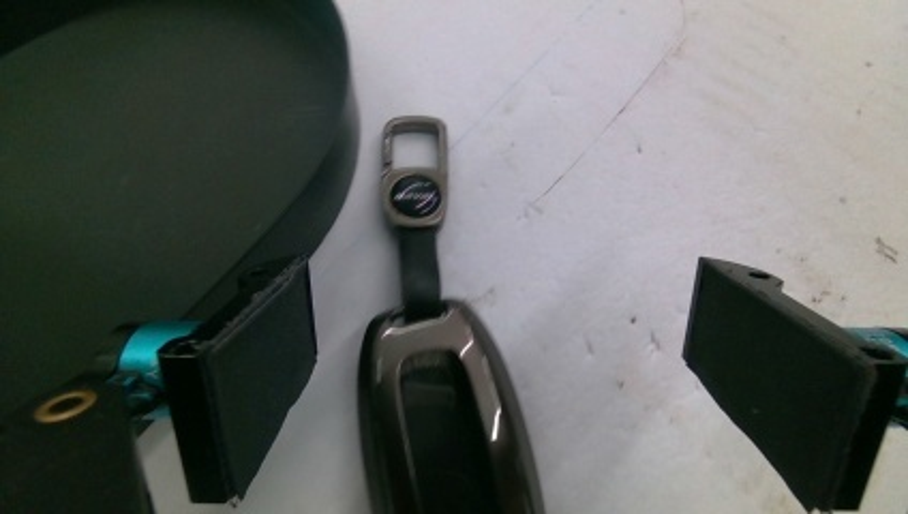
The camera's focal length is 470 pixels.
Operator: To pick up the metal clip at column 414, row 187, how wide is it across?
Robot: Probably around 2.0 centimetres.
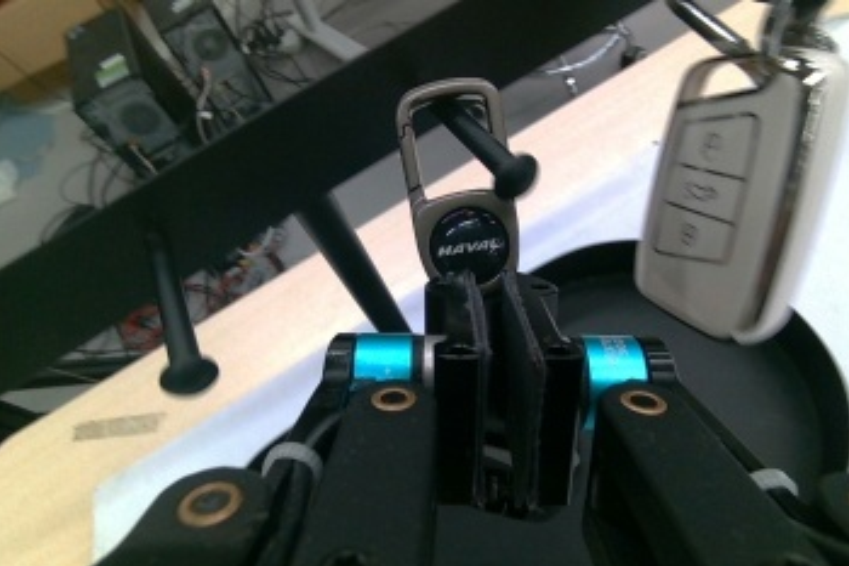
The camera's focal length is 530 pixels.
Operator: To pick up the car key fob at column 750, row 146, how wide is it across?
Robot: Probably around 3.7 centimetres.
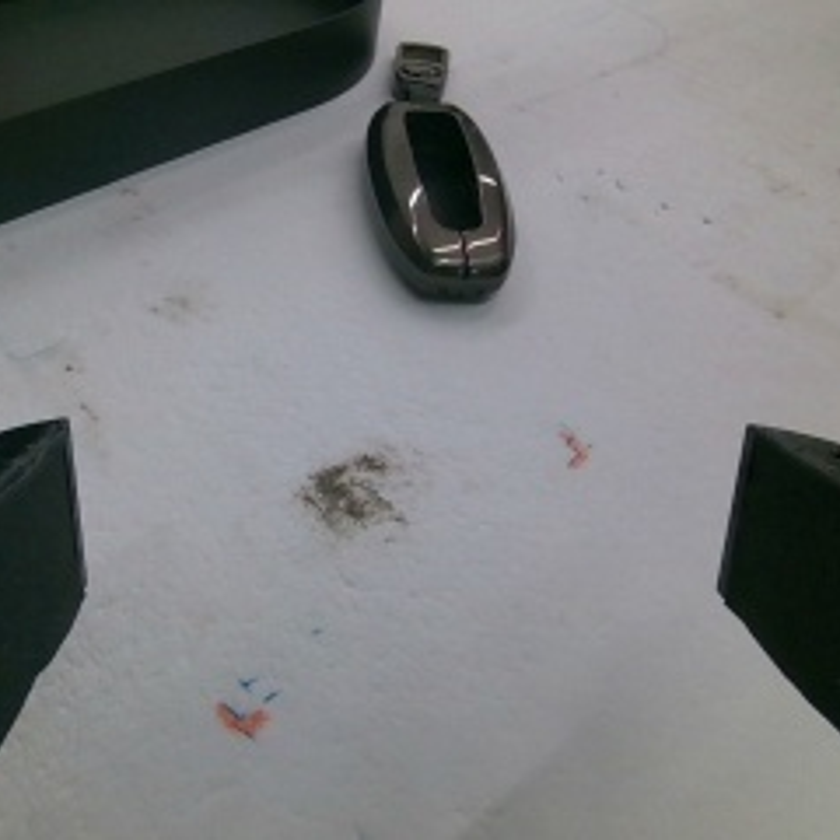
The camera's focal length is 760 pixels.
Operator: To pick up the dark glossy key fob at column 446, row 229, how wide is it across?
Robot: Probably around 3.8 centimetres.
